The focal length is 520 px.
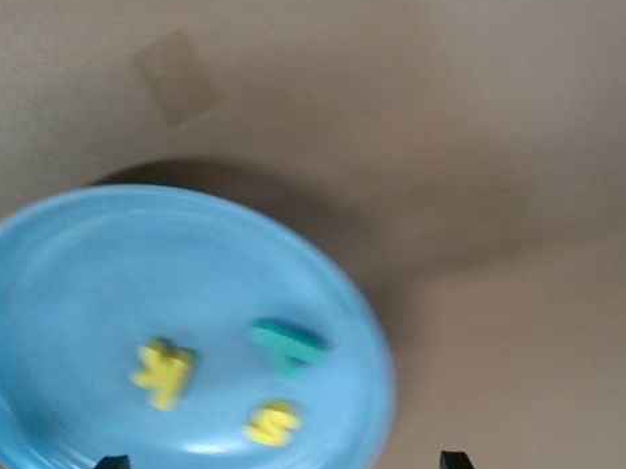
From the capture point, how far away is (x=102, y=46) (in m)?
0.20

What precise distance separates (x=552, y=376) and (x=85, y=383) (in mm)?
230

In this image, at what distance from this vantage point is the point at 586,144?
20.7 centimetres

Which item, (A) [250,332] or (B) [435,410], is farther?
(B) [435,410]

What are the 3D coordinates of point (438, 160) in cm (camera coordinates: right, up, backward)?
(5.1, 3.0, -21.1)

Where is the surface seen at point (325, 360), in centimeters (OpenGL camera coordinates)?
(0.6, -6.0, -24.3)

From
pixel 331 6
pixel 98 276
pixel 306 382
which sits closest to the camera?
pixel 331 6

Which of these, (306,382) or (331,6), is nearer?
(331,6)

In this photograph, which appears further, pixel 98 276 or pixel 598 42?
pixel 98 276

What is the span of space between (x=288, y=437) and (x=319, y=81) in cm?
17.3

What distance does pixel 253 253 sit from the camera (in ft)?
0.72

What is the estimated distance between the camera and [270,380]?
250 mm

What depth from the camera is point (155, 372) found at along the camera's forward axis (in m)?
0.24

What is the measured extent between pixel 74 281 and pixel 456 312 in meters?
0.17

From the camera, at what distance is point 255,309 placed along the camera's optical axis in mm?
234

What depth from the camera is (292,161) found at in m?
0.21

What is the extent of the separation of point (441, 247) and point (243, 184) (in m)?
0.09

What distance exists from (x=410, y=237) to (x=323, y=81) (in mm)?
74

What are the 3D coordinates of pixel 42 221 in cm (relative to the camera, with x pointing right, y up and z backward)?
(-10.6, 0.5, -20.6)

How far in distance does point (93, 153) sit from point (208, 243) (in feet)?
0.19

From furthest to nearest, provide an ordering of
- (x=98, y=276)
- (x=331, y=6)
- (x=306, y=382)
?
(x=306, y=382)
(x=98, y=276)
(x=331, y=6)

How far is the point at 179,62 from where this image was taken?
200 millimetres

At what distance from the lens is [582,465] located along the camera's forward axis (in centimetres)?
27.2
